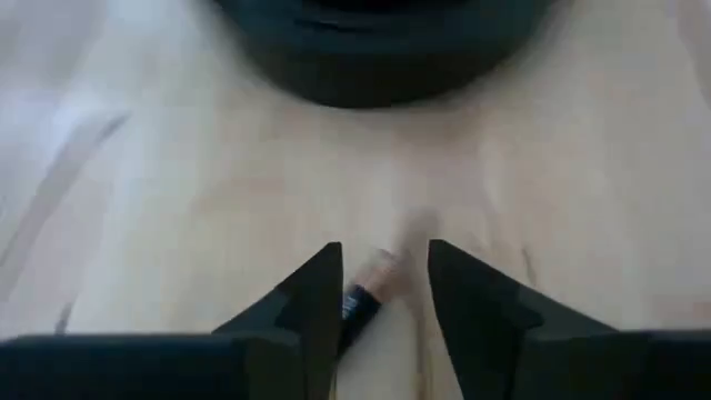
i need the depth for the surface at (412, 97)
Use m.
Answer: Approx. 0.153m.
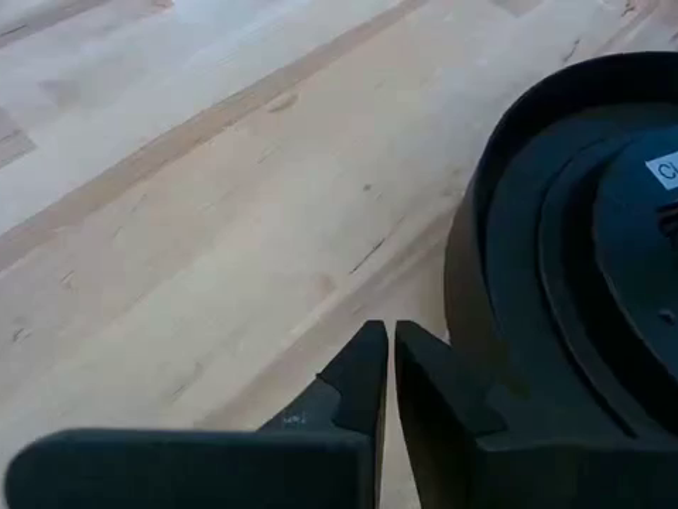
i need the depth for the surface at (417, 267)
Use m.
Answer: Approx. 0.182m.
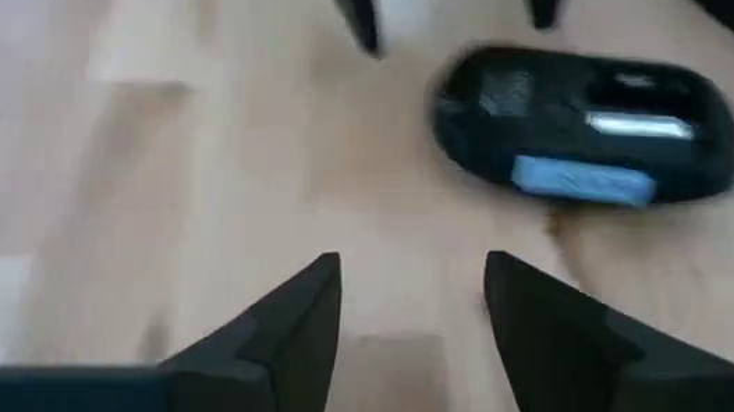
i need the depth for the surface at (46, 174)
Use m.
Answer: Approx. 0.147m.
